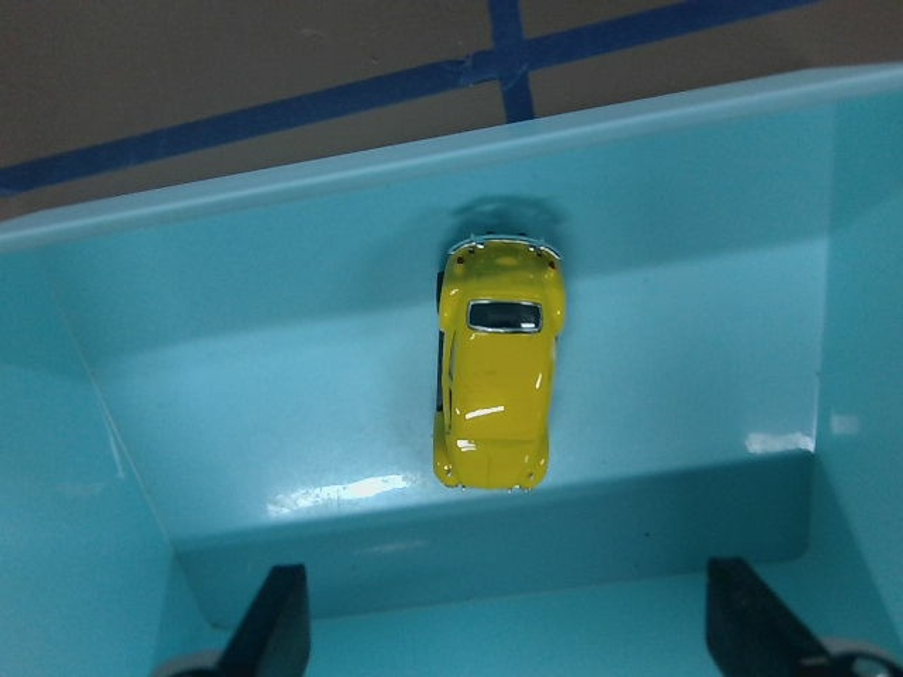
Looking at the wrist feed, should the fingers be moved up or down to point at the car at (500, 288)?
up
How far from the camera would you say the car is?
22.6 centimetres
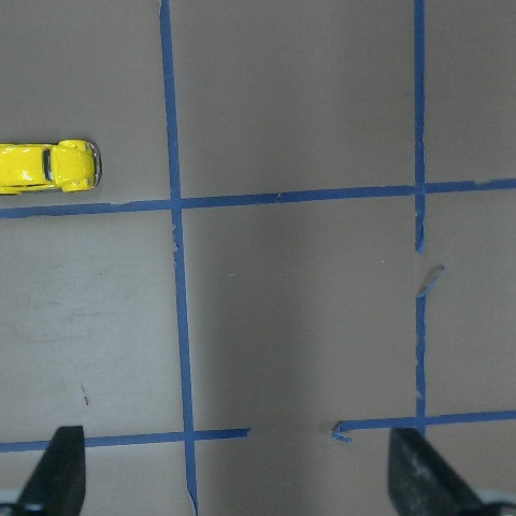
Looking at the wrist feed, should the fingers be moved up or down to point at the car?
up
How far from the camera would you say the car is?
44.7 centimetres
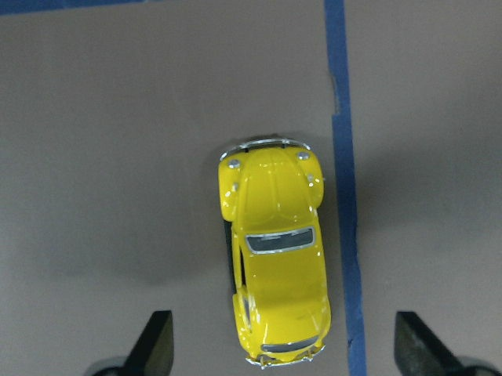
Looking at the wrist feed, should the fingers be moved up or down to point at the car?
up
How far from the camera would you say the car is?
15.6 centimetres
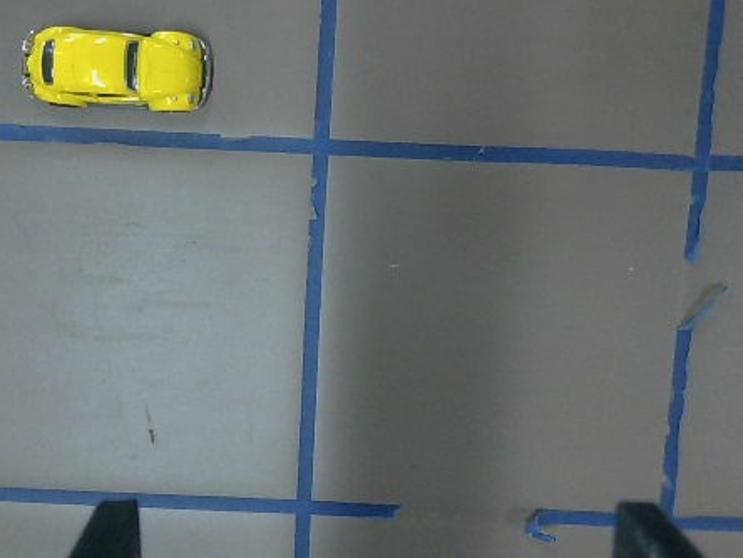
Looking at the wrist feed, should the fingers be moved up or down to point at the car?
up
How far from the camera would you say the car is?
45.2 centimetres
